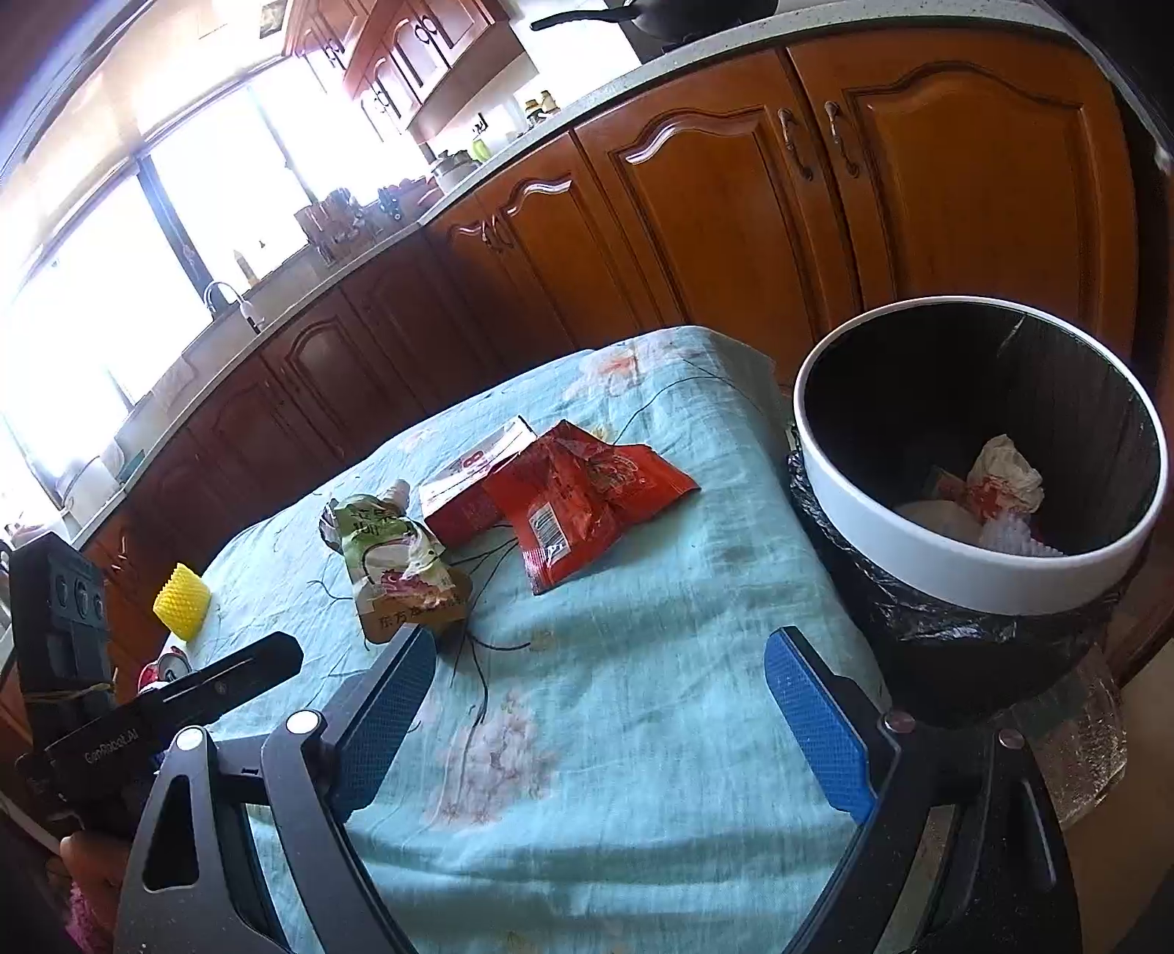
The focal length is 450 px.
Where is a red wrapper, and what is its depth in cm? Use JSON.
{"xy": [572, 492], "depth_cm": 20.6}
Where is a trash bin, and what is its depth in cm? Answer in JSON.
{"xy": [910, 385], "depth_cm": 22.5}
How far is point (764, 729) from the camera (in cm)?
12.0
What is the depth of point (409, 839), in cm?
13.1
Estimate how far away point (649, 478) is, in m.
0.207
